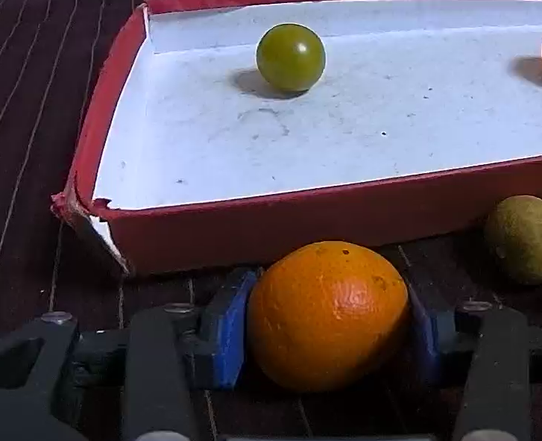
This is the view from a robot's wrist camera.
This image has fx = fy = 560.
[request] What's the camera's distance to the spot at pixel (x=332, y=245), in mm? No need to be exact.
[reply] 134 mm.
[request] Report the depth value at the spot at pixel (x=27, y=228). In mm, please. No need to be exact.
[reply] 205 mm.
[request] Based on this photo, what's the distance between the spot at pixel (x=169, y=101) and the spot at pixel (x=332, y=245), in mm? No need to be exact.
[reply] 163 mm.
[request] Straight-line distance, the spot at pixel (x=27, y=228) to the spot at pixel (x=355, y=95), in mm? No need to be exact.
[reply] 163 mm.
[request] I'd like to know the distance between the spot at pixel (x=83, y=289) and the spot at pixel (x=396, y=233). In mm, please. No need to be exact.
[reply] 106 mm.
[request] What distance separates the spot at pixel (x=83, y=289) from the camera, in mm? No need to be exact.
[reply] 181 mm.
